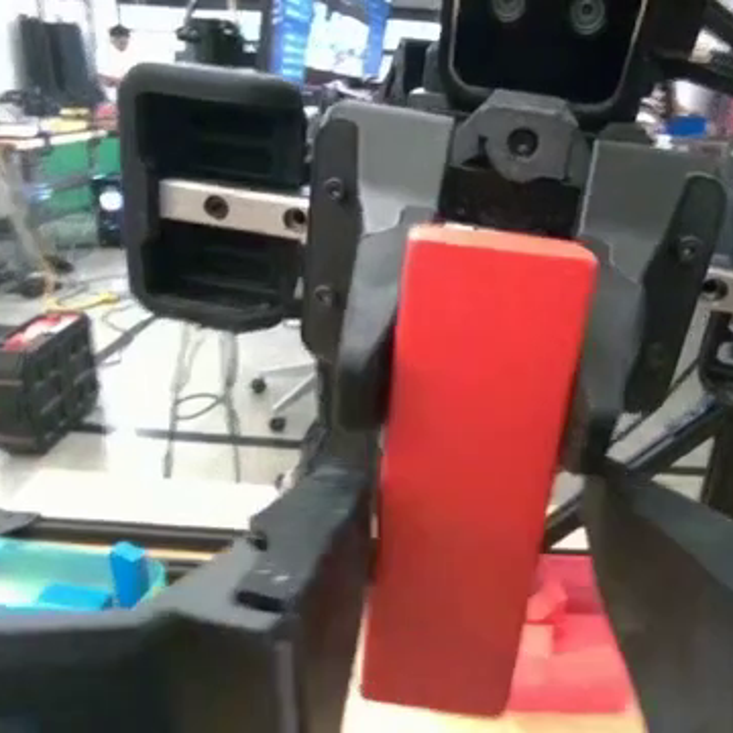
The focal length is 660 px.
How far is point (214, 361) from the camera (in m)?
3.260
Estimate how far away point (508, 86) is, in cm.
16.6
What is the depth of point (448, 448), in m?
0.102
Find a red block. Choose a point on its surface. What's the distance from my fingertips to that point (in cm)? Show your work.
Where the fingertips would meet: at (496, 488), depth: about 11.0 cm
Red block: at (495, 296), depth: about 9.5 cm
Forward = object depth - fingertip depth = 9.5 - 11.0 = -1.5 cm
Right of the fingertips: about -0.1 cm
Down from the fingertips: about -3.0 cm
Straight-line distance = sqrt(forward^2 + right^2 + down^2) = sqrt((-1.5)^2 + (-0.1)^2 + (-3.0)^2) = 3.4 cm
